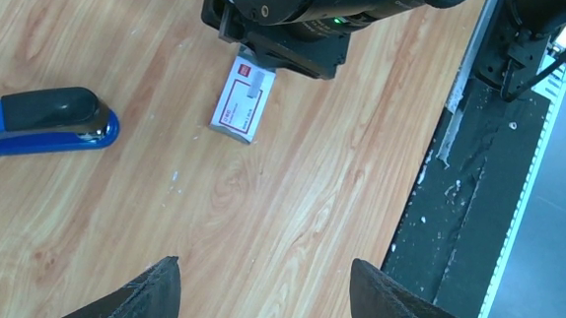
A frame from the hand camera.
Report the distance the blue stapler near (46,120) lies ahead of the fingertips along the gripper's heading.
~152 millimetres
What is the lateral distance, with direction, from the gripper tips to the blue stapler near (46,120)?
150 millimetres to the left
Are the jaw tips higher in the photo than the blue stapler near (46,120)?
no
